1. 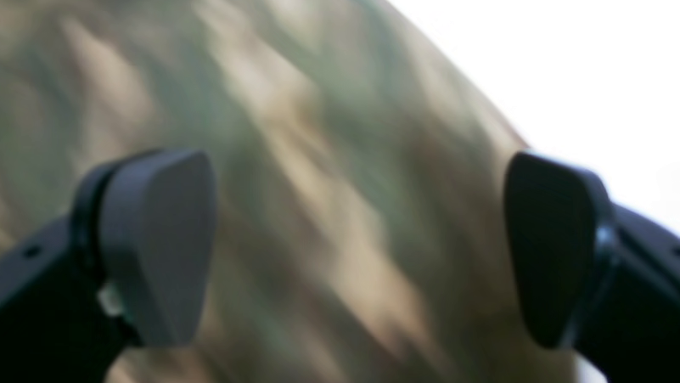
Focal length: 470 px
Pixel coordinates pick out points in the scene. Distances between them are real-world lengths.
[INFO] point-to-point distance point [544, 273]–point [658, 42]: 10.3 cm
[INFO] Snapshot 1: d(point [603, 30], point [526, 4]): 2.5 cm
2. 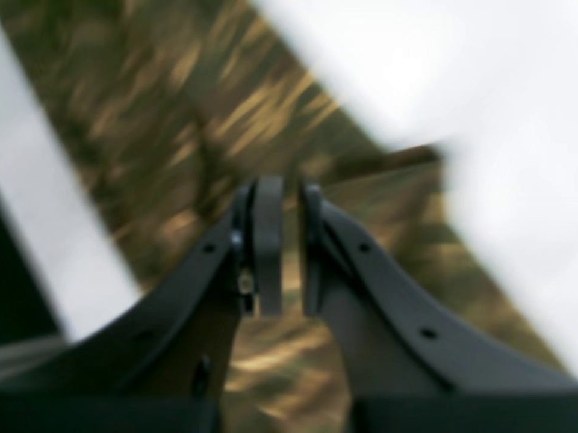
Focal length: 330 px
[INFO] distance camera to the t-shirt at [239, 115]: 22.6 cm
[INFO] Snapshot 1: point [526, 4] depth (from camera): 15.1 cm
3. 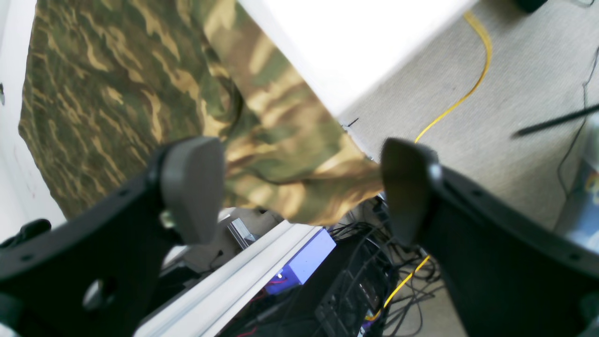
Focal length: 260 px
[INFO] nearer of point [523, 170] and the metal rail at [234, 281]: The metal rail at [234, 281]
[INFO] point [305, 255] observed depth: 43.6 cm
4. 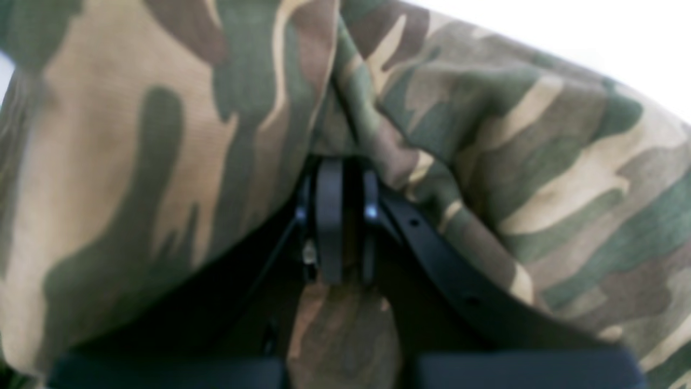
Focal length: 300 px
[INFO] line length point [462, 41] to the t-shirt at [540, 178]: 5.6 cm
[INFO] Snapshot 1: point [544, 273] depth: 8.1 cm
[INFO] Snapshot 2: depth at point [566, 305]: 18.4 cm
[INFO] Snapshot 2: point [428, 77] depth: 21.2 cm
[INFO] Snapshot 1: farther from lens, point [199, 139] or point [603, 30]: Point [603, 30]
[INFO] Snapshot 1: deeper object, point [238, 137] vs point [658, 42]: Point [658, 42]
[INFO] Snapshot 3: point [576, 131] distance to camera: 62.7 cm
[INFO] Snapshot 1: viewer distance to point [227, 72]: 11.9 cm
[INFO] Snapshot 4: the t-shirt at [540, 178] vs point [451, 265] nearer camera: Point [451, 265]
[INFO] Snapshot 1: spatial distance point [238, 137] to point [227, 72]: 1.8 cm
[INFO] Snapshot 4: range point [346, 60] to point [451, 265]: 7.8 cm
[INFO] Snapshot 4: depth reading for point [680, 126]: 8.7 cm
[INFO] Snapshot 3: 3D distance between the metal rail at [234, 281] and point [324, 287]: 43.2 cm
